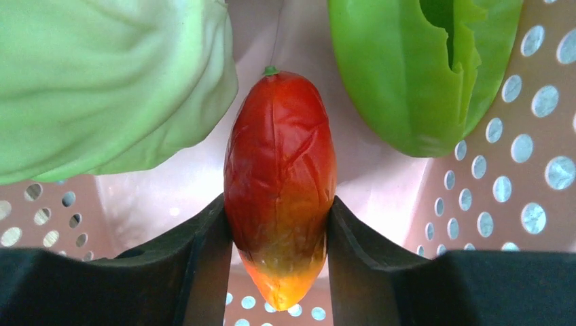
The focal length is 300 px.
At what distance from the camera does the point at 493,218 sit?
3.94 inches

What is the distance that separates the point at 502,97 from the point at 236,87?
0.312ft

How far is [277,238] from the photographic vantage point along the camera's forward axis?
113 mm

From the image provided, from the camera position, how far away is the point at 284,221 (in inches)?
4.33

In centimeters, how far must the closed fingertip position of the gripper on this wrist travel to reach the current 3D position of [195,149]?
5.6

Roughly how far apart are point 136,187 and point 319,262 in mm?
123

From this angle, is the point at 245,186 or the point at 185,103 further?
the point at 245,186

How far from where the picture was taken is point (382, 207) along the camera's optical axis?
0.545 ft

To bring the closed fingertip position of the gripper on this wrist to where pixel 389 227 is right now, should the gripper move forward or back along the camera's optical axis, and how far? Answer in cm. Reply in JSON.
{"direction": "forward", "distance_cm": 2.2}

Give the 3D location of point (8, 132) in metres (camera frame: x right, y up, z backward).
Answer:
(-0.066, 0.007, -0.067)

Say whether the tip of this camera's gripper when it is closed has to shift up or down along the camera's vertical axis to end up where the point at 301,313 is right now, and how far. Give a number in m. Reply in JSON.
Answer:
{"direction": "down", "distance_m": 0.074}

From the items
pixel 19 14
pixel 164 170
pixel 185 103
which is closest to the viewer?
pixel 19 14

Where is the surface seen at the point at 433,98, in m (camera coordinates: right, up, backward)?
(0.045, 0.020, -0.093)

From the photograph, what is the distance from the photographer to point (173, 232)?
0.09m

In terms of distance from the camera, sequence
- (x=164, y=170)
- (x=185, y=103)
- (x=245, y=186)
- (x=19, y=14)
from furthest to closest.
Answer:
(x=164, y=170) → (x=245, y=186) → (x=185, y=103) → (x=19, y=14)

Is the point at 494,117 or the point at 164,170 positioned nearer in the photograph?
the point at 494,117

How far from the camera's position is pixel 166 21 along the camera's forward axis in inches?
2.85

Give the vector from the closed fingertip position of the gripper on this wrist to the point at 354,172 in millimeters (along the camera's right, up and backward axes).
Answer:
(38, 13, -9)

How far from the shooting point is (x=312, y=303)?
0.605 feet

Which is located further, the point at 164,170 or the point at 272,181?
the point at 164,170

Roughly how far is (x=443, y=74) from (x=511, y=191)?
0.04 meters

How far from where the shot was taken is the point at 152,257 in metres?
0.07

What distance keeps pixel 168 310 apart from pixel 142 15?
66 millimetres

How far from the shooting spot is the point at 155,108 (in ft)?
0.26

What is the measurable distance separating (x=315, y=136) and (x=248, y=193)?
0.03 m

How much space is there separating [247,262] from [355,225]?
0.05 meters

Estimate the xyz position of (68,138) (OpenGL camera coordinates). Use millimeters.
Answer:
(-56, 6, -73)
